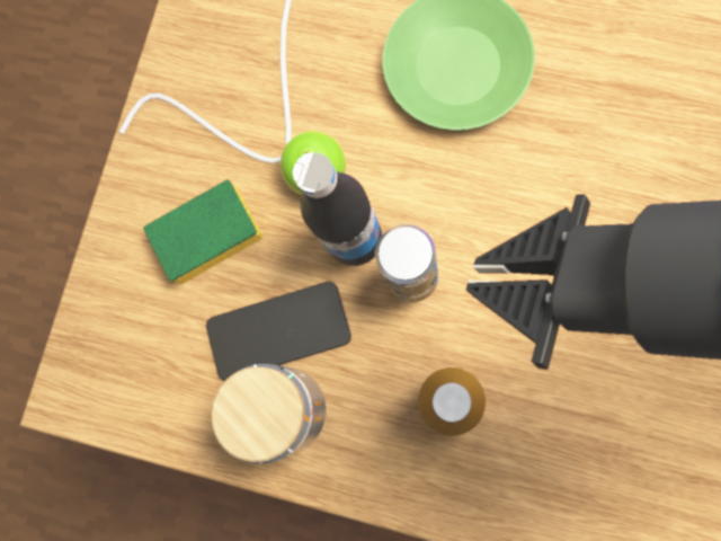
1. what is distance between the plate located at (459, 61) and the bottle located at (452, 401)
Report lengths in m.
About 0.395 metres
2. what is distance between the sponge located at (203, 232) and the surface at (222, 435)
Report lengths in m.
About 0.223 metres
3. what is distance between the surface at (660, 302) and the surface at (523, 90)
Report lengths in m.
About 0.497 metres
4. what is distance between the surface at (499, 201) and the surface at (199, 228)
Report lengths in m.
About 0.316 metres
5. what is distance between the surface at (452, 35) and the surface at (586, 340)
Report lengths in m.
About 0.362 metres
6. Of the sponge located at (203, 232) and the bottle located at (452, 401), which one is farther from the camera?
The sponge
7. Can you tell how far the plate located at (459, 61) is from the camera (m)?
About 0.762 metres
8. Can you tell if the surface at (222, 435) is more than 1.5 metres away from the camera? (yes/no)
No
